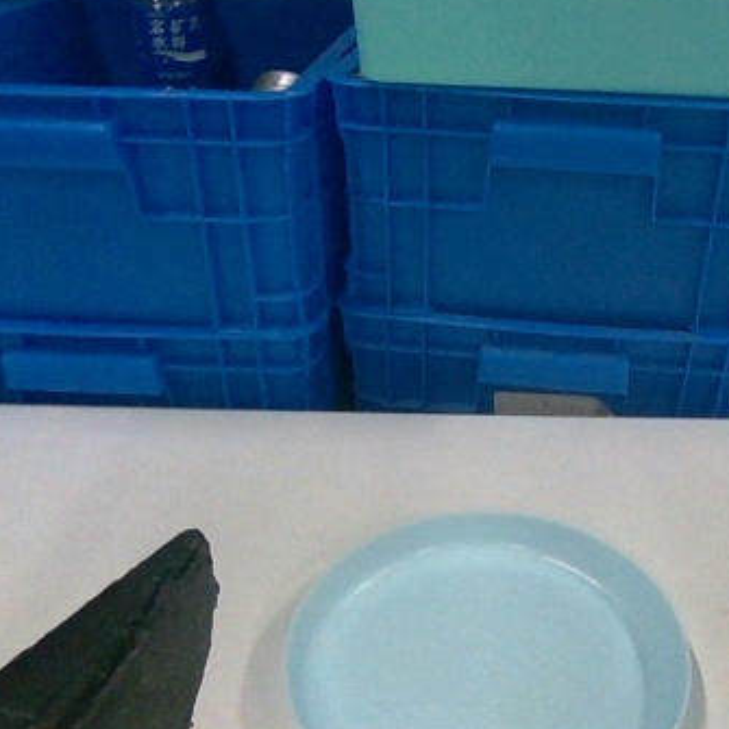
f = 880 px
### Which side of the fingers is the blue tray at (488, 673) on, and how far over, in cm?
About 1.5 cm to the left, I think.

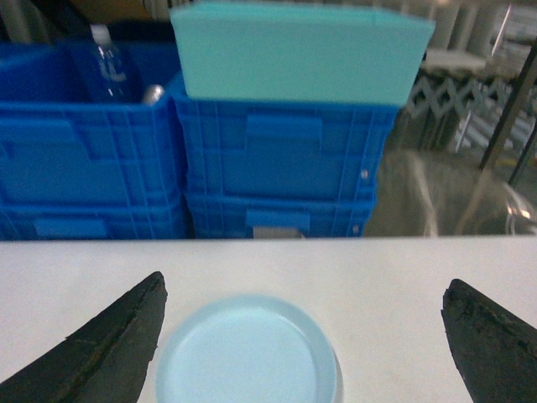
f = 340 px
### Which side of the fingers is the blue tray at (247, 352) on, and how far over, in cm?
About 4.1 cm to the left, I think.

